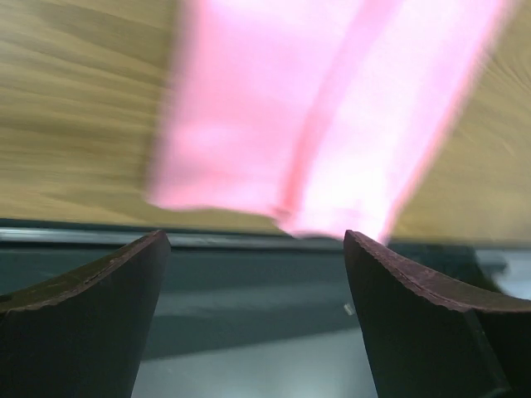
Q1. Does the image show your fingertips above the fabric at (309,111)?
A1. No.

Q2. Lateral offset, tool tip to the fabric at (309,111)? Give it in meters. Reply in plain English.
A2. The lateral move that lines the hand up with the fabric at (309,111) is 0.032 meters right.

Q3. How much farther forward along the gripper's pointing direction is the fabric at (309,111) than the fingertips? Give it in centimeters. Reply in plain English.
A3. In the gripper's forward direction, the gap from the tips to the fabric at (309,111) measures 9.3 centimeters.

